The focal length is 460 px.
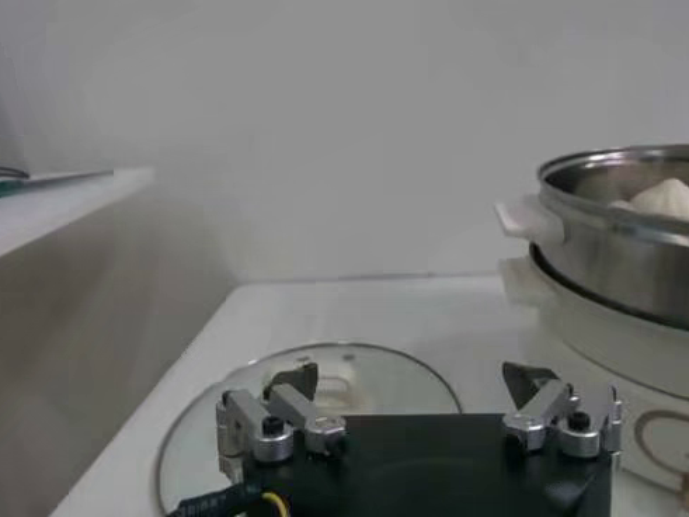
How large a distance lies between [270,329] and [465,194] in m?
0.34

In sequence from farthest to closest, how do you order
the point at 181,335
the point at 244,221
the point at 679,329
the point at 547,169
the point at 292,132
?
1. the point at 181,335
2. the point at 244,221
3. the point at 292,132
4. the point at 547,169
5. the point at 679,329

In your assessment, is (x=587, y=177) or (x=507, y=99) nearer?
(x=587, y=177)

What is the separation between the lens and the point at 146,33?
0.66m

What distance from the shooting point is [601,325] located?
325mm

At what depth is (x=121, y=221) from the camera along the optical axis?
77.7 centimetres

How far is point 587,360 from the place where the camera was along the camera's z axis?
350 mm

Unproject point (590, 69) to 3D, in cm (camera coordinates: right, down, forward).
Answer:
(33.2, -25.5, 59.3)

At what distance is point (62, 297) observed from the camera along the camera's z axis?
84.2cm

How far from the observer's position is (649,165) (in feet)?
1.49

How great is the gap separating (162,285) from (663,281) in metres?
0.74

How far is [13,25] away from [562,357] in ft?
2.69

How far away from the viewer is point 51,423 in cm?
95.6

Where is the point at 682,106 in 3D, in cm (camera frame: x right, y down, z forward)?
(46.9, -21.1, 59.4)

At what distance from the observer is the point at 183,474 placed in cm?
41.3

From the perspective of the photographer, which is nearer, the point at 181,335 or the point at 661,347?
the point at 661,347

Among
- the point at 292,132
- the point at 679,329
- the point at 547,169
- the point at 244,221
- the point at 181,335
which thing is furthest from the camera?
the point at 181,335

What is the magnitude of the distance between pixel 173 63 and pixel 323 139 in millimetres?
233

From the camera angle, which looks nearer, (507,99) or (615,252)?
(615,252)

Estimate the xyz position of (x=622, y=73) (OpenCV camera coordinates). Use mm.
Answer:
(376, -250, 590)

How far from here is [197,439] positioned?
45.3 centimetres

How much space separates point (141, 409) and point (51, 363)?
50.2cm

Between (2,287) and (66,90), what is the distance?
1.228ft
